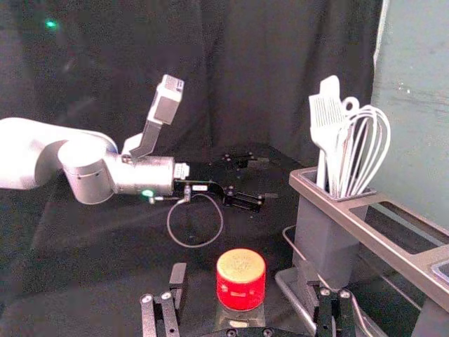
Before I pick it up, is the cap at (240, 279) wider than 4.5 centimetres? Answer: No.
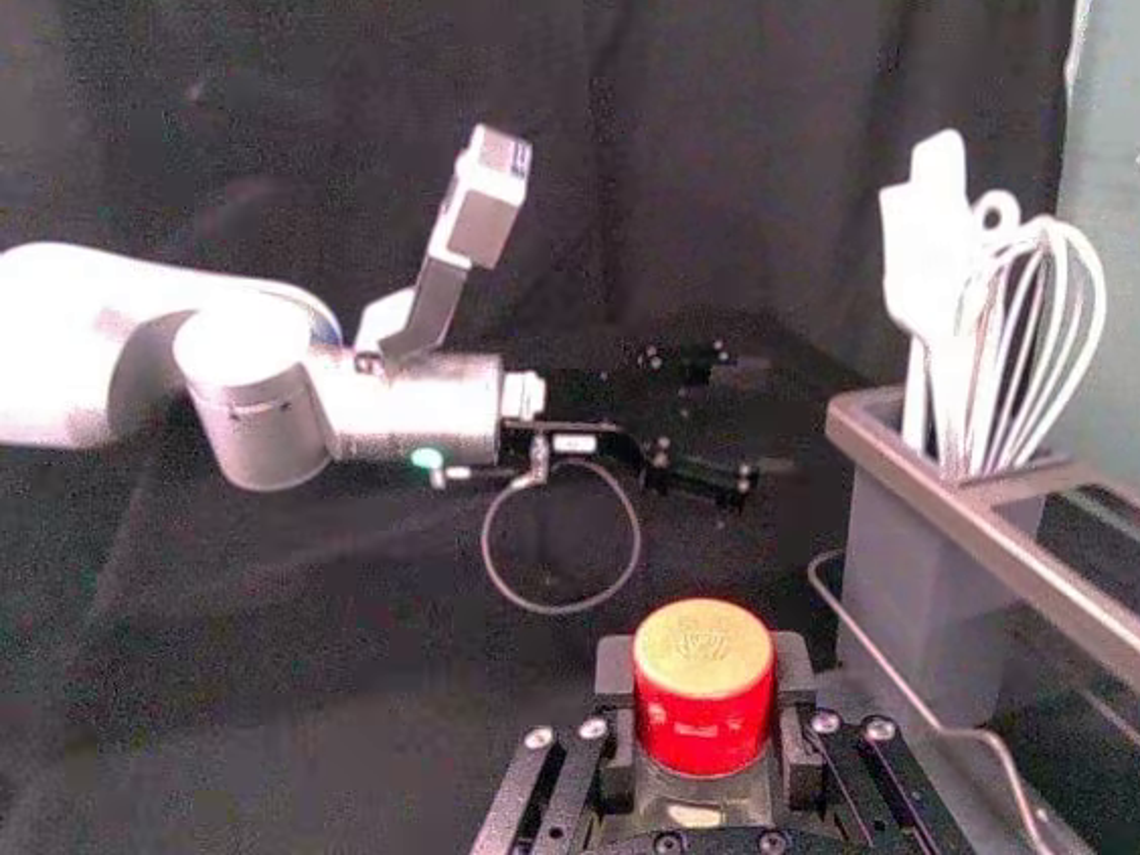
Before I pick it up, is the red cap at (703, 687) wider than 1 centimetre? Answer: Yes.
